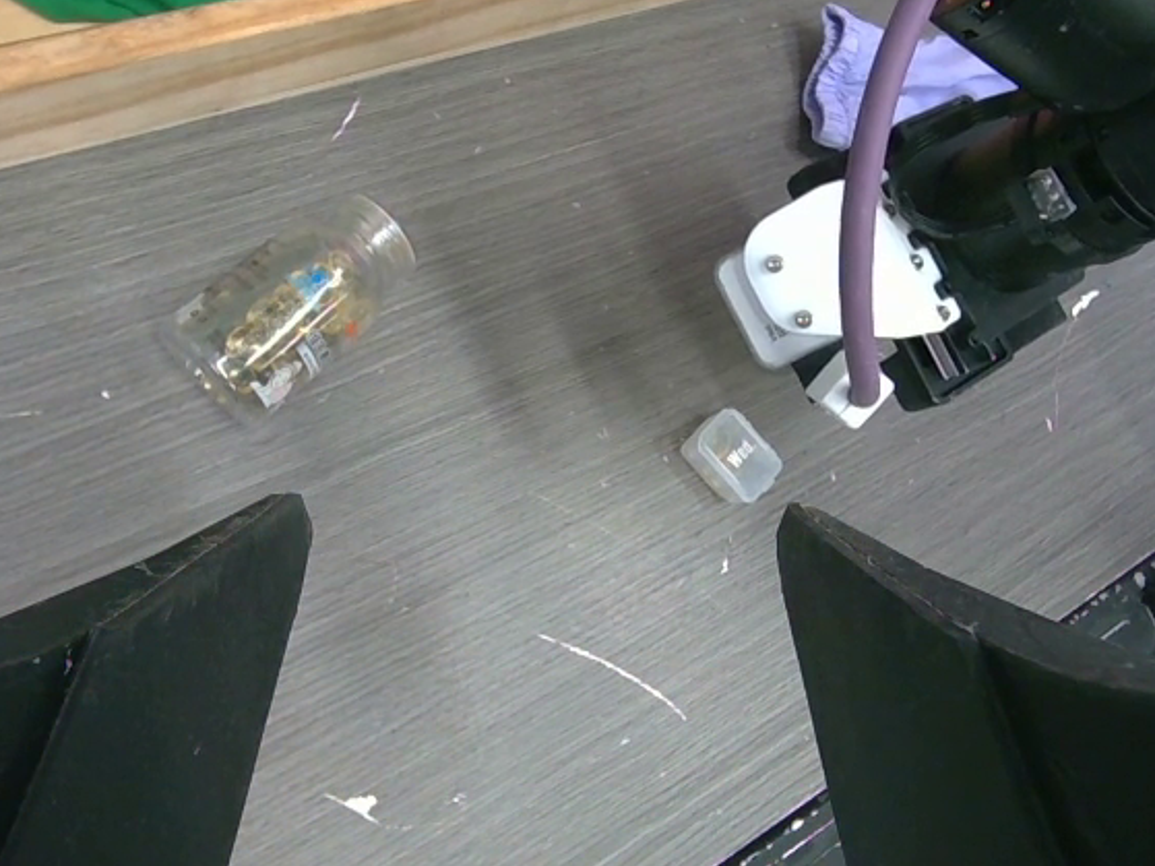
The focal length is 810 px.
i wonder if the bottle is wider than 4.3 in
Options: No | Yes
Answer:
No
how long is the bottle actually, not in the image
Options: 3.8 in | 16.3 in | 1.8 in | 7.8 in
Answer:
3.8 in
